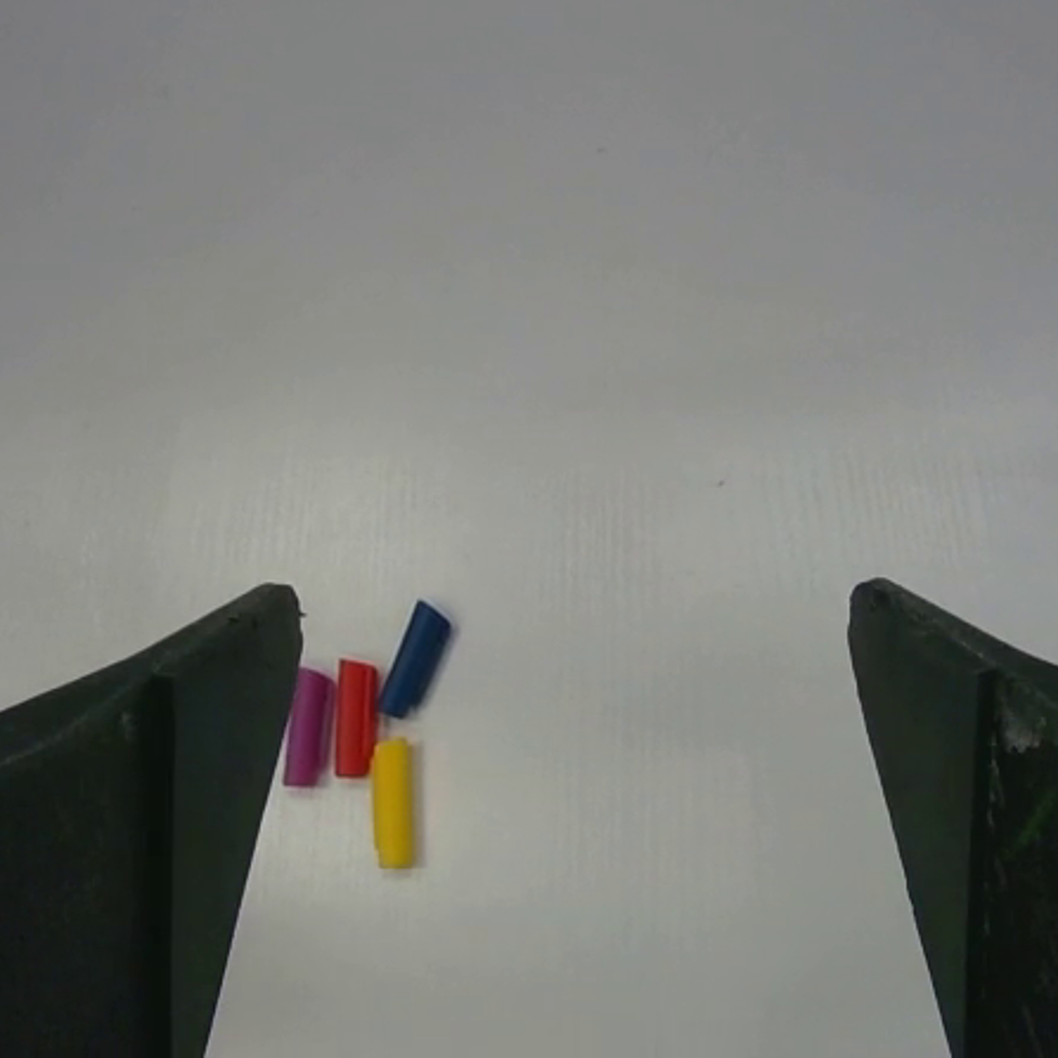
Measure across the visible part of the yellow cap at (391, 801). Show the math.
True span ~ 4.1 cm
Edge pixels: (389, 739), (395, 867)
Span in the image = sqrt((395 - 389)**2 + (867 - 739)**2) = 128 px
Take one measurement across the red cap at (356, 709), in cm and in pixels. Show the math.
True span ~ 4.0 cm
Edge pixels: (353, 778), (359, 662)
Span in the image = sqrt((359 - 353)**2 + (778 - 662)**2) = 116 px
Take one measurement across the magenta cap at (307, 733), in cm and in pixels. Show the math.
True span ~ 3.8 cm
Edge pixels: (302, 784), (315, 673)
Span in the image = sqrt((315 - 302)**2 + (784 - 673)**2) = 112 px
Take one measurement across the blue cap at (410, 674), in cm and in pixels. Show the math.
True span ~ 3.9 cm
Edge pixels: (394, 716), (436, 611)
Span in the image = sqrt((436 - 394)**2 + (716 - 611)**2) = 113 px
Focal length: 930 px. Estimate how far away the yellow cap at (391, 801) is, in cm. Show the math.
Distance = focal length * true span / span in the image = 930 * 4.1 / 128 = 29.8 cm
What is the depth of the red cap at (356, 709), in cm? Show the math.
Distance = focal length * true span / span in the image = 930 * 4.0 / 116 = 32.1 cm
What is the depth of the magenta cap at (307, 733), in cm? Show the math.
Distance = focal length * true span / span in the image = 930 * 3.8 / 112 = 31.6 cm
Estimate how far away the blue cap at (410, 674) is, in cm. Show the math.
Distance = focal length * true span / span in the image = 930 * 3.9 / 113 = 32.1 cm
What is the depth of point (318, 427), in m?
0.38
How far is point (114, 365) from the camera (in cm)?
41.1
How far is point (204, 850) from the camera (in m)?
0.11
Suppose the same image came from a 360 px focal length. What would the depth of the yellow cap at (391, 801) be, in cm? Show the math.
Distance = focal length * true span / span in the image = 360 * 4.1 / 128 = 11.5 cm
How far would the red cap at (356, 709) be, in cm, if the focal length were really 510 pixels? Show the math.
Distance = focal length * true span / span in the image = 510 * 4.0 / 116 = 17.6 cm
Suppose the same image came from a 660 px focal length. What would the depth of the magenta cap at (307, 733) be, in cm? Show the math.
Distance = focal length * true span / span in the image = 660 * 3.8 / 112 = 22.4 cm
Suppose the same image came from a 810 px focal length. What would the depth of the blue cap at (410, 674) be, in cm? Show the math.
Distance = focal length * true span / span in the image = 810 * 3.9 / 113 = 28.0 cm
